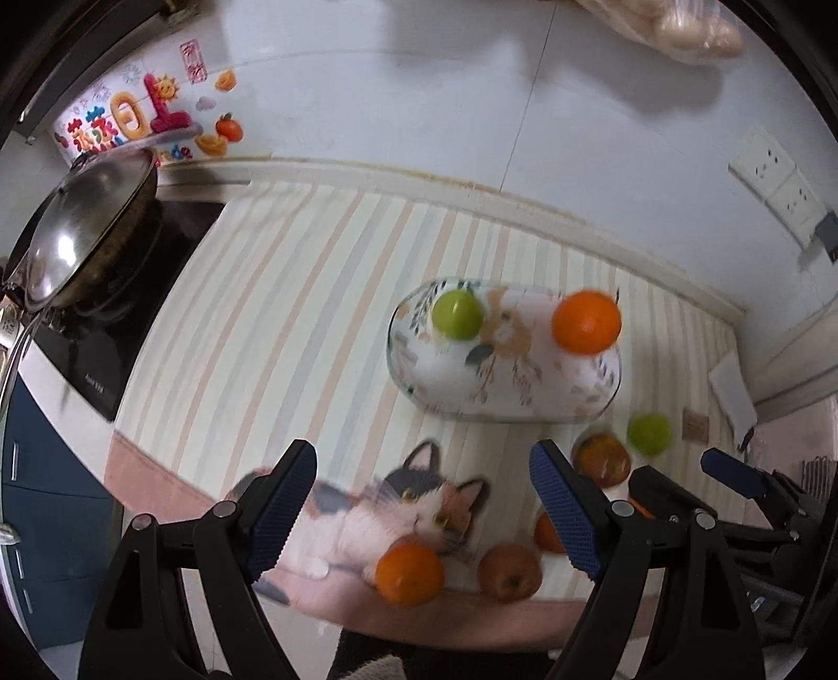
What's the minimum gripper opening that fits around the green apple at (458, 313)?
roughly 2.1 inches
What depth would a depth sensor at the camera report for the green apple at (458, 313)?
roughly 12.2 inches
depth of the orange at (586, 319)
roughly 11.8 inches
